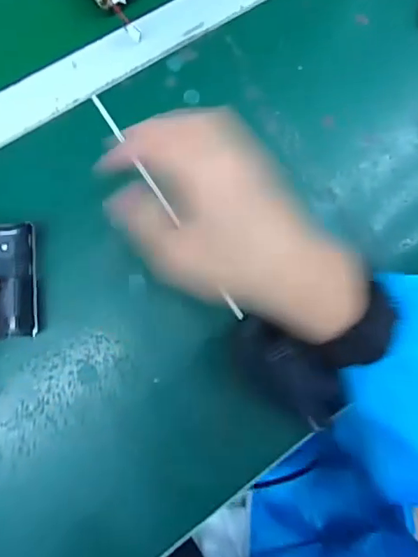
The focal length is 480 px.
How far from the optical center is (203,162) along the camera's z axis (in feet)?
0.88

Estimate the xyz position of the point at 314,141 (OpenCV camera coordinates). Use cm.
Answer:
(8.7, -11.6, 39.5)

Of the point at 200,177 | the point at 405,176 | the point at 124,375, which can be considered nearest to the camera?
the point at 200,177

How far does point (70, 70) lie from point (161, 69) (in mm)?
77

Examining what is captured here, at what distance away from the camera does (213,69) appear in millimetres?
386

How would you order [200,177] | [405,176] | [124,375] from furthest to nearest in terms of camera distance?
[405,176], [124,375], [200,177]

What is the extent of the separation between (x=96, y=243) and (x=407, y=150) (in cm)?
26.7

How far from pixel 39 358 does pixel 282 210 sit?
19.8 cm

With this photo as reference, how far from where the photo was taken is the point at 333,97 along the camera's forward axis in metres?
0.40

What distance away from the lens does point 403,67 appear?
1.361 ft

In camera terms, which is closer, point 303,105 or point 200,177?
point 200,177

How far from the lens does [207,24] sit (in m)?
0.39

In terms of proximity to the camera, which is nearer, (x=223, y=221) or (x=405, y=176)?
(x=223, y=221)

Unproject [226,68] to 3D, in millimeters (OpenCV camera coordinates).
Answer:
(15, -181, 388)

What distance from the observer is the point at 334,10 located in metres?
0.41

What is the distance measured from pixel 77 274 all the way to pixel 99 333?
0.05m

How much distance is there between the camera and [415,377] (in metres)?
0.27

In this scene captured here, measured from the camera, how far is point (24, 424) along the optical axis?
0.35 metres

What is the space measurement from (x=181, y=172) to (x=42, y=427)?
201mm

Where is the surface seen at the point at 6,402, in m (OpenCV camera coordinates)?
(-0.137, 0.077, 0.344)

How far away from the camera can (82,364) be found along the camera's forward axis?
358 mm

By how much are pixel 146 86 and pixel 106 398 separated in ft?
0.79

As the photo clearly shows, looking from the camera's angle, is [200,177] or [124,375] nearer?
[200,177]
